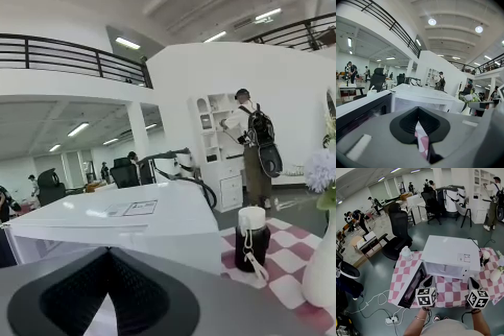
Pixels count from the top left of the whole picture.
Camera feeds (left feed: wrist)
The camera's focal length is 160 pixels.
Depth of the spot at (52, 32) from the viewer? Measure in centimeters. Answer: 178.6cm.
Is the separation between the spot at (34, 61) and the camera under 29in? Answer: No.
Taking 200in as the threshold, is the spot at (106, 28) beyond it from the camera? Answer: No.
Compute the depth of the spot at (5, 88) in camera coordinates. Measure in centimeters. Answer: Estimated at 122.4cm.
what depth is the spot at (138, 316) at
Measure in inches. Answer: The camera is 2.7in from the spot at (138, 316).
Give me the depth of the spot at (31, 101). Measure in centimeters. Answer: Estimated at 178.0cm.
